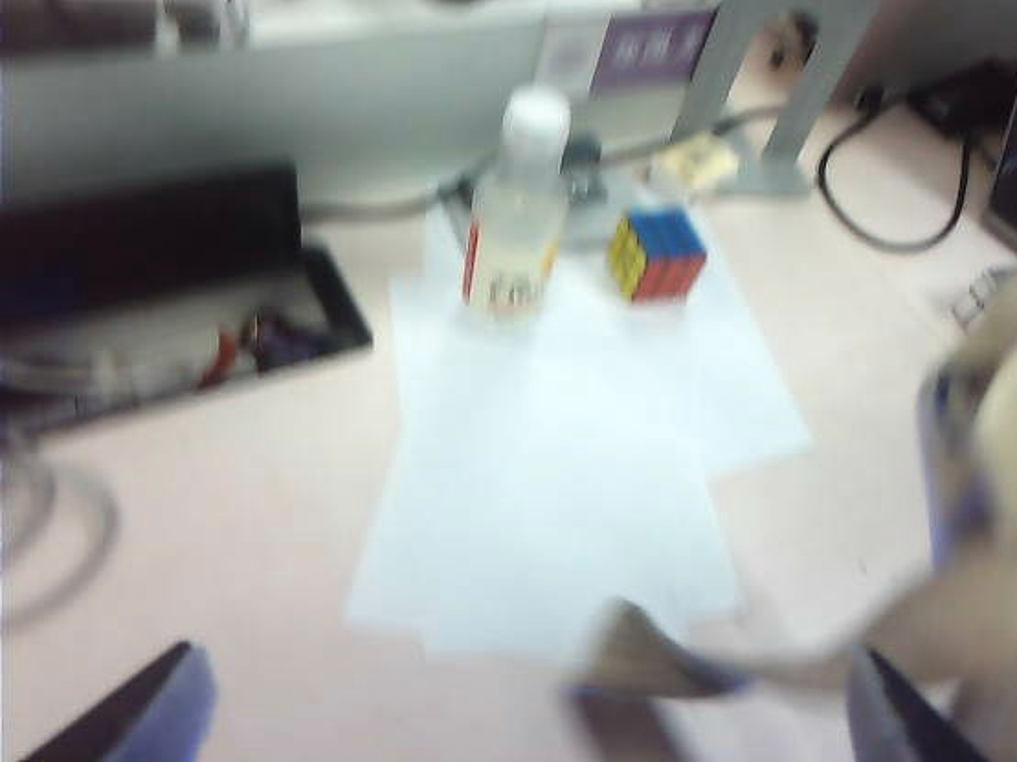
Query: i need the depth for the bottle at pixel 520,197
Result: About 54.3 cm.
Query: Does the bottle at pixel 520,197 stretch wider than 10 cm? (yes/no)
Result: No.
